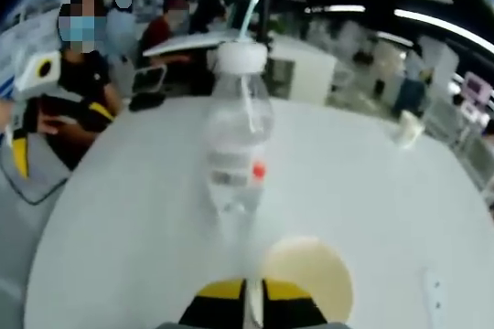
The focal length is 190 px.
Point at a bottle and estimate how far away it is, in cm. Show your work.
Position in the image: (240, 122)
Edges: (206, 127), (272, 127)
Size in pixels = 272 - 206 = 66 px
Physical size ~ 4.8 cm
Distance = focal length * physical size / size in pixels = 190 * 4.8 / 66 = 13.8 cm
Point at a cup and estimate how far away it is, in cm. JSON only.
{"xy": [411, 129], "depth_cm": 33.4}
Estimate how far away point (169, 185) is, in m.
0.246
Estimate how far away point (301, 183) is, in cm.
26.7
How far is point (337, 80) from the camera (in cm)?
179.9
